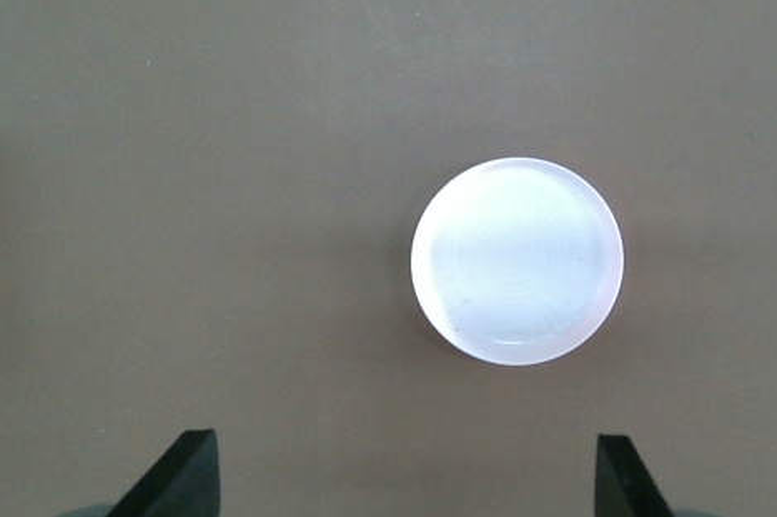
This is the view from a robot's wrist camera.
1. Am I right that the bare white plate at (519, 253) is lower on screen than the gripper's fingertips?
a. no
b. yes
a
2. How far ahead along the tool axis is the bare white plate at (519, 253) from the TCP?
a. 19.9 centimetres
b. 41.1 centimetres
b
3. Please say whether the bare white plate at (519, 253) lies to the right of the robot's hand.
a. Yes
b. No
a
